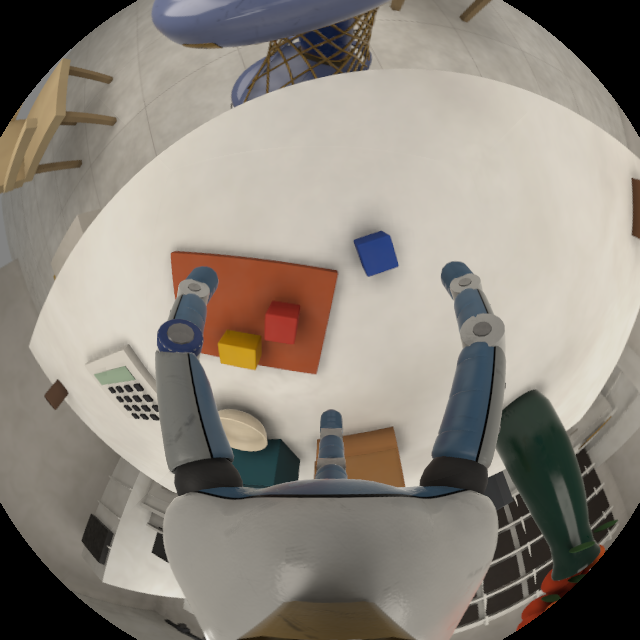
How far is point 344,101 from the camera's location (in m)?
0.155

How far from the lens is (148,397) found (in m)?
0.373

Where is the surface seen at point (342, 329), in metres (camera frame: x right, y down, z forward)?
(0.030, 0.013, 0.299)

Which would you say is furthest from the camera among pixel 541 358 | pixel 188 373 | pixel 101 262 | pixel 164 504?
pixel 164 504

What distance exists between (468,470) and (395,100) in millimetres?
304

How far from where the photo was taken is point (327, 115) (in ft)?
0.543

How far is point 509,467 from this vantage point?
0.320 m

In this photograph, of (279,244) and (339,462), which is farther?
(279,244)

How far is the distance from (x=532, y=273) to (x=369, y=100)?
34.4 centimetres

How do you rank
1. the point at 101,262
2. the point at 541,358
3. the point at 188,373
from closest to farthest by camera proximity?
the point at 188,373
the point at 101,262
the point at 541,358

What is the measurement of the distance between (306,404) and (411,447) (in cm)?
32.9

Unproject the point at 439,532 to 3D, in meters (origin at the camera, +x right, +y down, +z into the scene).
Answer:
(0.018, 0.033, 0.019)

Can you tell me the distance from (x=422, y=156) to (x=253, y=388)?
0.424 m

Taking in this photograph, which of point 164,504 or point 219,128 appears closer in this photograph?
point 219,128

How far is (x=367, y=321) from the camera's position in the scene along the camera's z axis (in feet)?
0.955

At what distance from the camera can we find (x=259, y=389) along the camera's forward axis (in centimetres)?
36.6

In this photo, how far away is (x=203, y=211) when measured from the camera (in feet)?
0.725

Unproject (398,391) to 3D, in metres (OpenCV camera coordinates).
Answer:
(0.138, 0.126, 0.360)

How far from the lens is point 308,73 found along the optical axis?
407 millimetres

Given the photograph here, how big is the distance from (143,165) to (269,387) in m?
1.354

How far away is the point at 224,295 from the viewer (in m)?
0.264

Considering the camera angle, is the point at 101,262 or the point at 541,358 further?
the point at 541,358

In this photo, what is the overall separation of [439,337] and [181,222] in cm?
39.5
